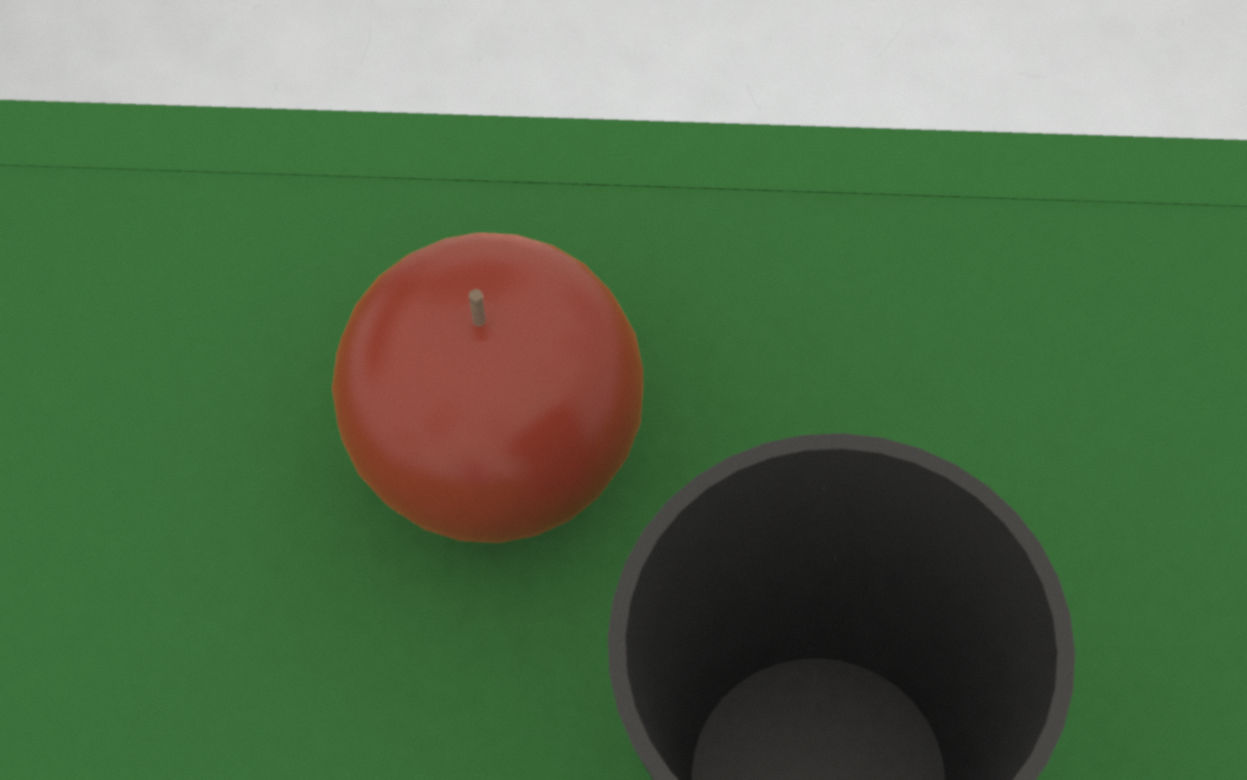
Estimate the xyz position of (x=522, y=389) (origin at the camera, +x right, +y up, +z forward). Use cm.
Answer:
(-1.9, 0.0, 48.1)

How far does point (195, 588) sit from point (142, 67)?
153.4 centimetres

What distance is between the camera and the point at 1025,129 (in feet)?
6.44

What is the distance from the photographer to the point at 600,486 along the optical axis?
0.50 metres

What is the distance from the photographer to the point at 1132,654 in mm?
513

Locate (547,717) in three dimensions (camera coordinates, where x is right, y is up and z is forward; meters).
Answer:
(-0.015, -0.065, 0.509)

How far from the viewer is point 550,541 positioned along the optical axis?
20.70 inches

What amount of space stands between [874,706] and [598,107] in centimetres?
150.0

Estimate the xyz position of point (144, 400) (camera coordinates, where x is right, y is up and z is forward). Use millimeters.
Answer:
(-101, -2, 542)

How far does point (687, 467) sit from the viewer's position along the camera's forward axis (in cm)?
53.3

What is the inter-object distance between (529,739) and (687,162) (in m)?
0.14

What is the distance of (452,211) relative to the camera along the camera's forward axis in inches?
22.08

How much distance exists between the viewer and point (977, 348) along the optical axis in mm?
544

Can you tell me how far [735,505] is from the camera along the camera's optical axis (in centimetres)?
45.5

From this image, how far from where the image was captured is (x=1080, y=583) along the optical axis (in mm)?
520

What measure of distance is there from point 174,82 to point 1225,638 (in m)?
1.58

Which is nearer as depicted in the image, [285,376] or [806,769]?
[806,769]

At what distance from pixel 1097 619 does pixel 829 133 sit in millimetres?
125

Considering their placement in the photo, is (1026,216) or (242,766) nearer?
(242,766)

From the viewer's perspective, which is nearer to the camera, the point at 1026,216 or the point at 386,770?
the point at 386,770

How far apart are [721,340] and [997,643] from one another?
111 mm
